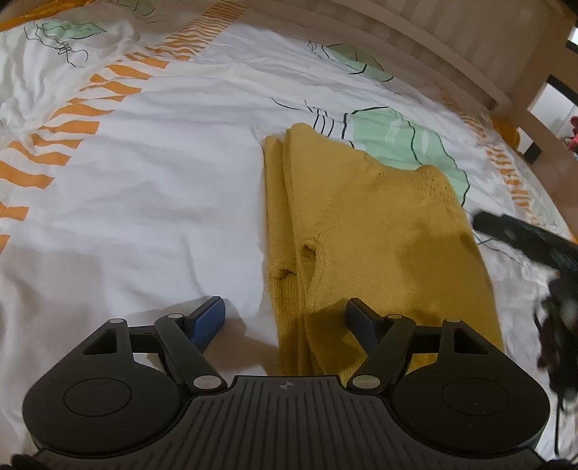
Query: What's the z-distance of the white printed bedsheet seen at (162, 181) from the camera?
(1) 0.305 m
(2) 0.183 m
Result: 2
Query: What's the z-distance of the mustard-yellow knit garment seen at (379, 235) from the camera?
(1) 0.035 m
(2) 0.109 m
(3) 0.192 m
(4) 0.061 m
Result: 3
Query: What's the z-distance of point (172, 192) from the camera?
(1) 0.125 m
(2) 0.180 m
Result: 2
Query: What's the z-distance of point (267, 237) from the camera?
(1) 0.180 m
(2) 0.107 m
Result: 1
Query: What's the z-distance of point (241, 175) from the camera?
(1) 0.126 m
(2) 0.212 m
Result: 2
Query: What's the z-distance of point (478, 418) from the camera?
(1) 0.039 m
(2) 0.019 m
Result: 1
Query: What distance separates point (322, 92) from the camera?
(1) 0.387 m
(2) 0.733 m
Result: 1
Query: what depth is point (307, 294) at
(1) 0.269 m
(2) 0.048 m
(3) 0.151 m
(4) 0.085 m
Result: 3
